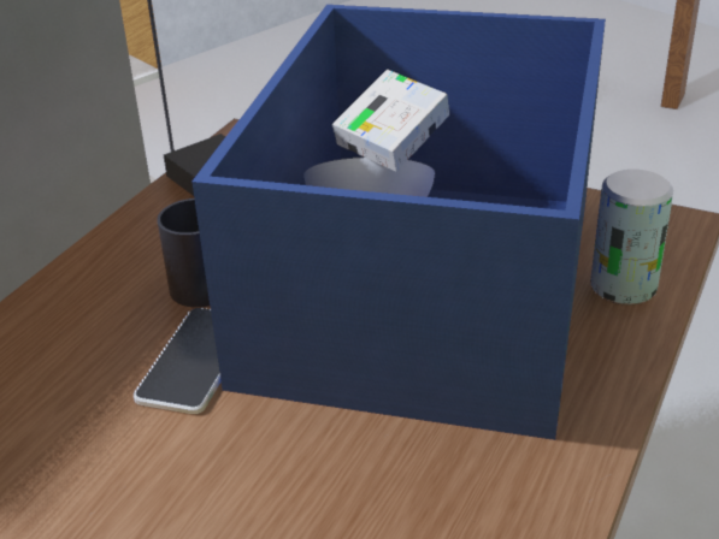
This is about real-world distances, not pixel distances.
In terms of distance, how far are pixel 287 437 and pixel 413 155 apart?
438mm

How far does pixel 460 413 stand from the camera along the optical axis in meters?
0.868

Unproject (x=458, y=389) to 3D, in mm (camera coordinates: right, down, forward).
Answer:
(83, 101, 854)

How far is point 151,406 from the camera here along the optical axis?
35.68 inches

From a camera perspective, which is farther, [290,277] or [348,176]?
[348,176]

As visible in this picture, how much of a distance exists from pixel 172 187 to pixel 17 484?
0.492 metres

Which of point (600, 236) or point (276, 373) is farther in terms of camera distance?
point (600, 236)

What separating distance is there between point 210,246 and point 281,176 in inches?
7.09

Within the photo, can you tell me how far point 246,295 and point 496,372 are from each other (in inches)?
8.59

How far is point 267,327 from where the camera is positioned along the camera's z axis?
2.844 ft

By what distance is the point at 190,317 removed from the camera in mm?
1004

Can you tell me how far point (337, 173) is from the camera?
38.25 inches

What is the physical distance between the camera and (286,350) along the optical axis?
0.877 m

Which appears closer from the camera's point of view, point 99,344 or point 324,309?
point 324,309

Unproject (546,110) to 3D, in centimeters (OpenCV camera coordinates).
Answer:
(20.5, -17.5, 111.3)

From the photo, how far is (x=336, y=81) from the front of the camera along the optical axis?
45.42 inches

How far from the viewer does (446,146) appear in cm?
116.8
